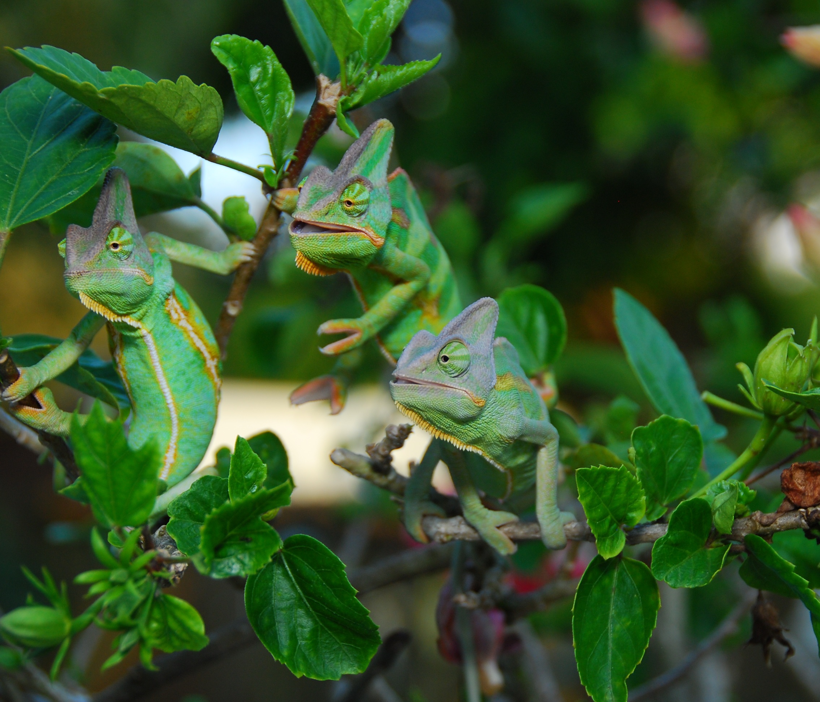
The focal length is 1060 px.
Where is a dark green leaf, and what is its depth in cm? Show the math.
Position in the image: (135, 98)
Opposite edges: (12, 52), (219, 129)
Apparent size = √((219 - 12)² + (129 - 52)²) = 221 px
True size ≈ 6.3 cm
Depth = focal length × true size / apparent size = 1060 × 6.3 / 221 = 30.2 cm
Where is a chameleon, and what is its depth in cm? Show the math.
Position in the image: (368, 255)
Opposite edges: (341, 407), (363, 132)
Apparent size = √((363 - 341)² + (407 - 132)²) = 276 px
True size ≈ 9.0 cm
Depth = focal length × true size / apparent size = 1060 × 9.0 / 276 = 34.6 cm
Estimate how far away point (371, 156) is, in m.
0.33
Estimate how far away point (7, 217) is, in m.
0.32
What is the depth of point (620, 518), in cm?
30.7
